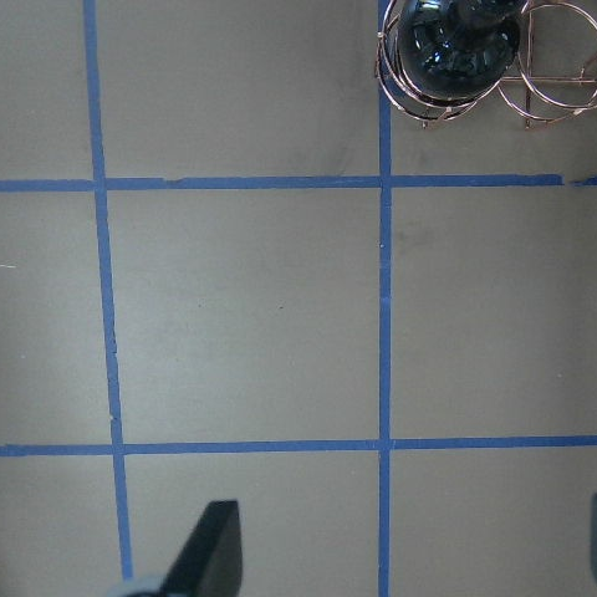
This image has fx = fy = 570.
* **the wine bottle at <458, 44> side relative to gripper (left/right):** right
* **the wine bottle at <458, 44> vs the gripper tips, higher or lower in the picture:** higher
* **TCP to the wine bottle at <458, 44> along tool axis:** 6.4 inches
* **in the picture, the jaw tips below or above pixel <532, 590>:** above
